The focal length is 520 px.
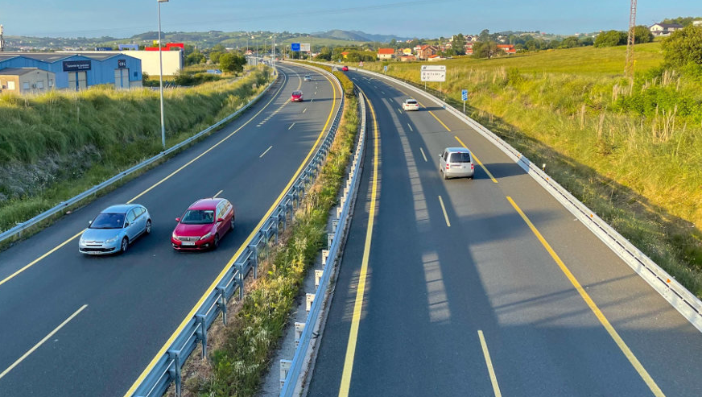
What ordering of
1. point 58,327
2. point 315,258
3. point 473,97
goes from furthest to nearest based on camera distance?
1. point 473,97
2. point 315,258
3. point 58,327

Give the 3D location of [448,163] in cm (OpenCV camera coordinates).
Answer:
(452, -164, 2400)

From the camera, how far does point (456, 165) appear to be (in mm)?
23889

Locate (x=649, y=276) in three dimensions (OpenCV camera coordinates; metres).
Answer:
(7.25, 1.90, 12.83)

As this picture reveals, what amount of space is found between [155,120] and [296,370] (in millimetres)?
33809

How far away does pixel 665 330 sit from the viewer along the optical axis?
10.7m

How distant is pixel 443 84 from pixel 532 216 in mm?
61572

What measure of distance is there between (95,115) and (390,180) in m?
20.2

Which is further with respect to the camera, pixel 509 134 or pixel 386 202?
pixel 509 134

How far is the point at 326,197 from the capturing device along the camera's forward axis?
20.4 meters

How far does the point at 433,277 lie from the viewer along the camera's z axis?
13.5 m

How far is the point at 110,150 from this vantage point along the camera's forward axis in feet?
100

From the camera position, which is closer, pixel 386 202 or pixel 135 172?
pixel 386 202

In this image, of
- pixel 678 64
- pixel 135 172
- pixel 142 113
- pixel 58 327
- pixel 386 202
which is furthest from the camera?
pixel 678 64

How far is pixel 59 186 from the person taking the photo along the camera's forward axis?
23883 mm

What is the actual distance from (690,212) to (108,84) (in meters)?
41.3

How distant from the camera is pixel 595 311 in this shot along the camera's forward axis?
11.6 m

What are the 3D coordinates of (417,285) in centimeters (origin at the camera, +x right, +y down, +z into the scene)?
(165, 217, 1299)

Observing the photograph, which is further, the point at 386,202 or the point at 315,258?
the point at 386,202

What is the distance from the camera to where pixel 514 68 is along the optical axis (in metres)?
69.5

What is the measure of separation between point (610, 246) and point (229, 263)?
11291 millimetres

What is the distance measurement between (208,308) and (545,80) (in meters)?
52.6

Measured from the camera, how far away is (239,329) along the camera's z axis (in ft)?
36.2
